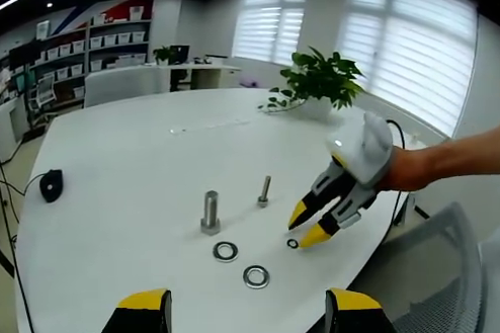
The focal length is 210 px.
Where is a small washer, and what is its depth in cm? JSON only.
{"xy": [219, 245], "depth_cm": 30.9}
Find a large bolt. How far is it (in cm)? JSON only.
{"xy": [210, 224], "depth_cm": 31.5}
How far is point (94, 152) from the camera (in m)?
0.473
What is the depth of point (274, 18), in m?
2.597
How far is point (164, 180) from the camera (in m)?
0.413
